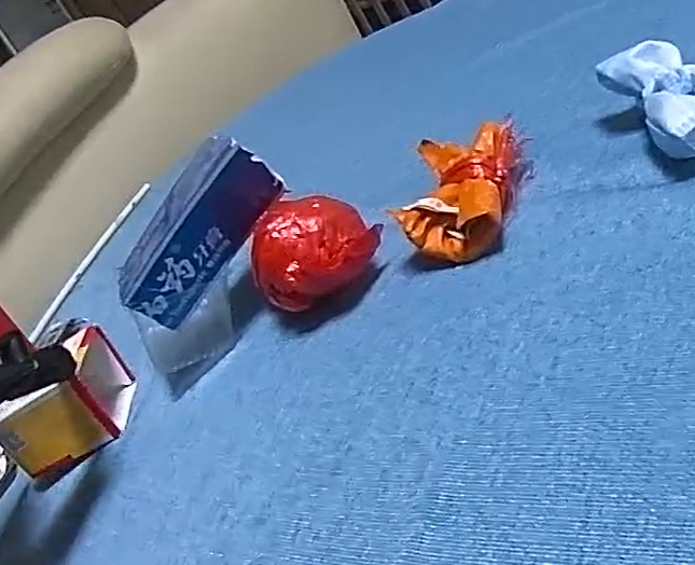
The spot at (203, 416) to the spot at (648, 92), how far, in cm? 25.2
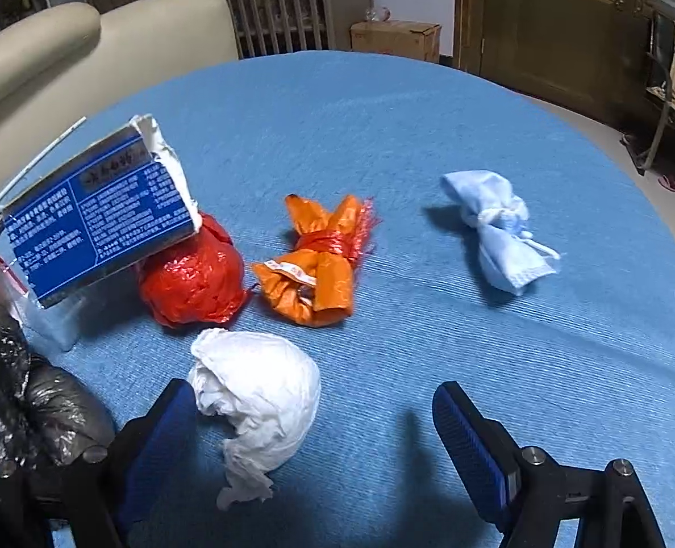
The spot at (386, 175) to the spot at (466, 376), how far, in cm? 15.7
